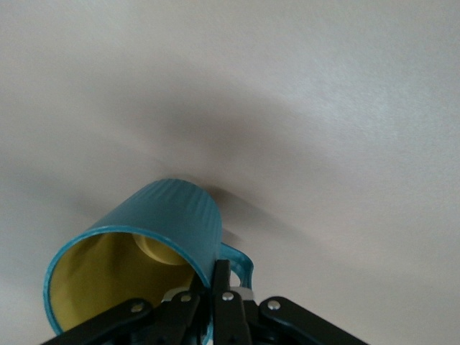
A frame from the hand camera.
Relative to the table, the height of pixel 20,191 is 0 in.
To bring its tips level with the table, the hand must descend 3 in.
